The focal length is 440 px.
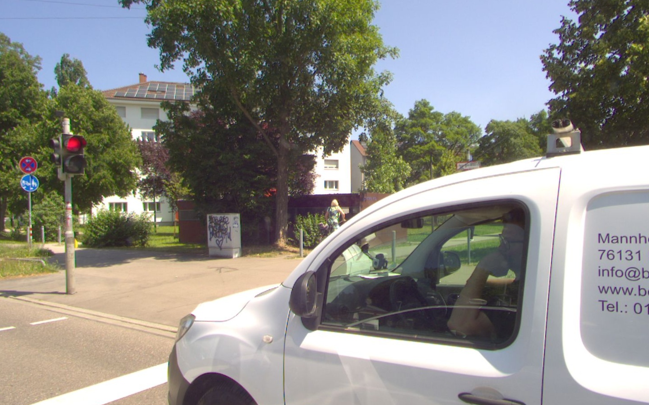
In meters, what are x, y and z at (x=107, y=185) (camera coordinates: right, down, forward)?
(-14.19, -1.10, 29.07)

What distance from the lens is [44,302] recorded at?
318 inches

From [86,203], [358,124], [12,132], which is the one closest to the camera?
[358,124]

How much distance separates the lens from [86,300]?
7982 mm

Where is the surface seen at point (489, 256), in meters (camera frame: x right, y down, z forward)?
(0.67, 0.21, 1.77)

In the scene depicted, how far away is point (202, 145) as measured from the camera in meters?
17.0

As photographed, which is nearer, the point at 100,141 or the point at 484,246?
the point at 484,246

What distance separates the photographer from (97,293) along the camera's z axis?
860cm

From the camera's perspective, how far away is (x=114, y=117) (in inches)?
1195

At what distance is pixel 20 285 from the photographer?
9748 millimetres

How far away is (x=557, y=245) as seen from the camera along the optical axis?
150cm

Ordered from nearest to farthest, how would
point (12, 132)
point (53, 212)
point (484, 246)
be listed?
point (484, 246) < point (53, 212) < point (12, 132)

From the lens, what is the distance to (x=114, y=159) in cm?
2960

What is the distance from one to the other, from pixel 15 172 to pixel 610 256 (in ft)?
119

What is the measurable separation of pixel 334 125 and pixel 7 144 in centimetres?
3019

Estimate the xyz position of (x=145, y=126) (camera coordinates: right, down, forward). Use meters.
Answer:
(-20.92, -8.49, 52.15)

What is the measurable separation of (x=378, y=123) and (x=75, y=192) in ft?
71.4

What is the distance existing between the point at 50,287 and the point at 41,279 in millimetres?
1212

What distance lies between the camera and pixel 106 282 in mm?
9795

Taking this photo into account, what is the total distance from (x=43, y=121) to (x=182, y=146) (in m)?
19.0

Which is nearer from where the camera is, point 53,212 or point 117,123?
point 53,212

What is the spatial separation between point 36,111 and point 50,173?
412 inches
